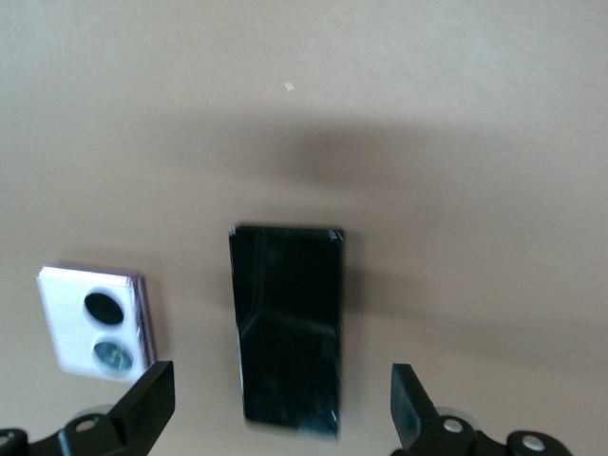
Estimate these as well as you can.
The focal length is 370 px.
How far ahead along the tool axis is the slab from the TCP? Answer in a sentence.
Counting only the direction the gripper points, the slab is ahead of the jaw tips by 6.6 centimetres.
